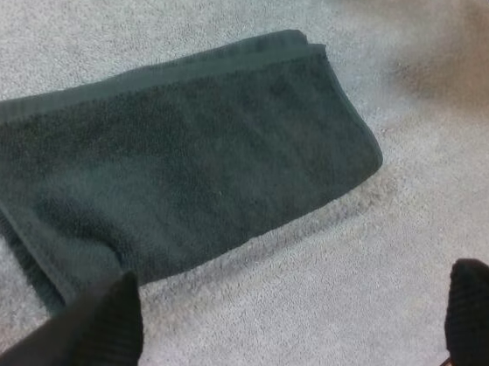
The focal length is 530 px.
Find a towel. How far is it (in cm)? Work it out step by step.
Pixel: (150, 169)
Endpoints: (148, 67), (207, 259)
Apparent size = sqrt((207 - 148)**2 + (259 - 67)**2) = 201 px
Real size ~ 14.3 cm
Distance from the camera = focal length * real size / apparent size = 530 * 14.3 / 201 = 37.7 cm
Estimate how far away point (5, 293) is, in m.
0.302
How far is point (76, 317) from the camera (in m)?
0.078
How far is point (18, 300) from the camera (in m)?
0.304
